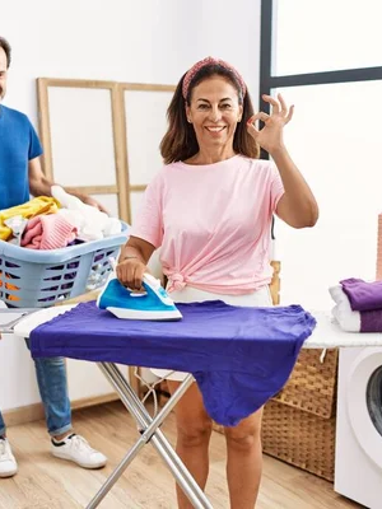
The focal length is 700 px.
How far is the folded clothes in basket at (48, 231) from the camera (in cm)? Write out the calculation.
Endpoints: (20, 239), (77, 232)
Physical span ≈ 17.1 cm
Apparent span = √((77 - 20)² + (239 - 232)²) = 57 px
Distance = focal length × physical span / apparent span = 700 × 17.1 / 57 = 210.0 cm
